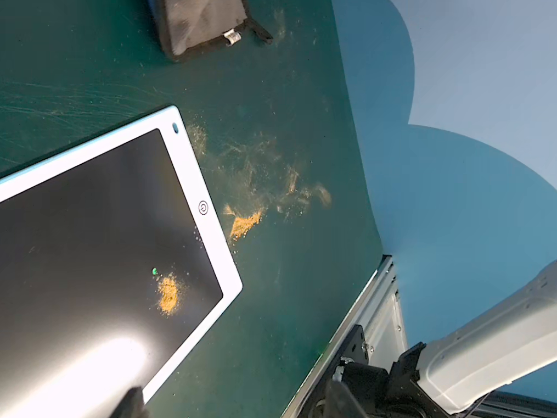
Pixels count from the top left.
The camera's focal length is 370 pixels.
[INFO] depth at the drawing tablet at (x=2, y=279): 21.9 cm
[INFO] L/R of the drawing tablet at (x=2, y=279) w.r.t. gripper: left
